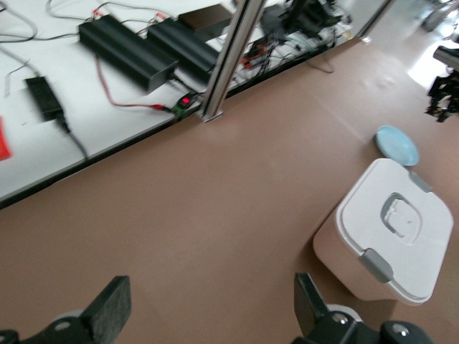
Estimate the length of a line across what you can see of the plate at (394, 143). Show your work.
True size ≈ 18.6 cm
Edge pixels: (375, 134), (418, 156)
Apparent size = √((418 - 375)² + (156 - 134)²) = 48 px
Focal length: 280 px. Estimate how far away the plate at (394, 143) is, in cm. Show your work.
Distance from the camera = focal length · true size / apparent size = 280 · 18.6 / 48 = 108.5 cm
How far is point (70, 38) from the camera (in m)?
0.74
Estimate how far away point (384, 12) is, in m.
1.34
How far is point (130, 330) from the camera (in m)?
0.47
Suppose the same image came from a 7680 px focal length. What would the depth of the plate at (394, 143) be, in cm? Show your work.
Distance from the camera = focal length · true size / apparent size = 7680 · 18.6 / 48 = 2976.0 cm
